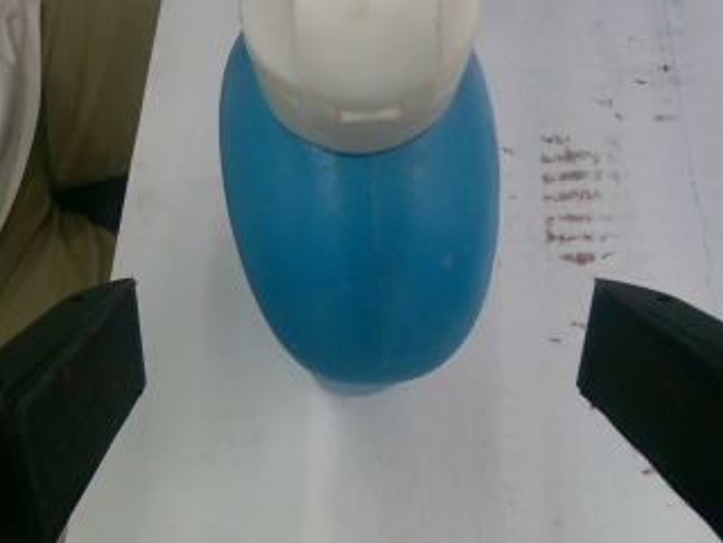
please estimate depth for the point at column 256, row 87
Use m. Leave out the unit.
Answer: 0.081
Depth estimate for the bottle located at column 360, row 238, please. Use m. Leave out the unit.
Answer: 0.080
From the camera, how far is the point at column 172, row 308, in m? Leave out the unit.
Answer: 0.244
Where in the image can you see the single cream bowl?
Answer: can't see any single cream bowl
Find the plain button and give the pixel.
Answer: not visible
